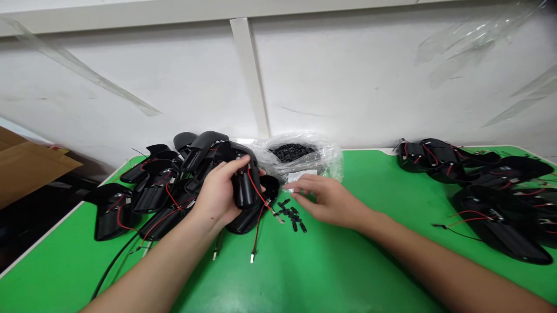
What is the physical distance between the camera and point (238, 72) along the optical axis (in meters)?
0.238

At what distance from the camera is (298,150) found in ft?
1.256

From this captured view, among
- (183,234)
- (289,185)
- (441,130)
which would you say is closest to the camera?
(183,234)

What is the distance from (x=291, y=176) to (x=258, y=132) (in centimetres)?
17.4

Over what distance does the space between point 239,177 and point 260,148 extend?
0.447 feet

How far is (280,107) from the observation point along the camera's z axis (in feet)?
1.041

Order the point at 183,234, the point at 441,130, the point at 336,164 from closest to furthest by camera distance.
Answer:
1. the point at 183,234
2. the point at 336,164
3. the point at 441,130

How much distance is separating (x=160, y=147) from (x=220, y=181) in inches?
12.48

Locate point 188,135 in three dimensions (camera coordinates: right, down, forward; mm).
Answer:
(-225, -68, 332)

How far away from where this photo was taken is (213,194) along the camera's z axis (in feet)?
0.561

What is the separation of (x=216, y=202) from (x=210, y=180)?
36 millimetres

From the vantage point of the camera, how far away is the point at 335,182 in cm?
22.2

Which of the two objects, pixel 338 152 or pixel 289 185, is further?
pixel 338 152

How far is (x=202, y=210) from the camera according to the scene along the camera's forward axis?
0.168 meters

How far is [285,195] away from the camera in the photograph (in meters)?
0.294

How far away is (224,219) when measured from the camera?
190mm

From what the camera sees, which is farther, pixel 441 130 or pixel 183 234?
pixel 441 130

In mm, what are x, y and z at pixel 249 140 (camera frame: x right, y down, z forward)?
(-87, -57, 368)

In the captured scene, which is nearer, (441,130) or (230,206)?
(230,206)

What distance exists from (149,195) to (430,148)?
67.1 centimetres

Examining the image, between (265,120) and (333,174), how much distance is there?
9.24 inches

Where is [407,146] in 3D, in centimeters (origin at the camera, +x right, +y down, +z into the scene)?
(33.8, -3.6, 36.8)

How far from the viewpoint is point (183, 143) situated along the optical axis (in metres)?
0.319
